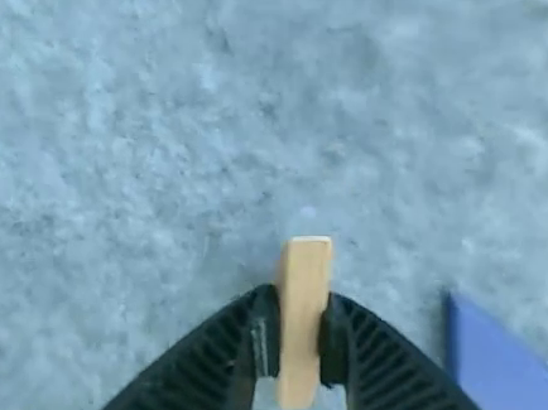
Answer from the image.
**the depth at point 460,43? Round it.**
12 centimeters.

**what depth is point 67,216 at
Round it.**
14 centimeters.

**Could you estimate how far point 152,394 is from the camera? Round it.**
9 centimeters.

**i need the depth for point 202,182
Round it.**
13 centimeters.

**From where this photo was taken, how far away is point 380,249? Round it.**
13 centimeters.

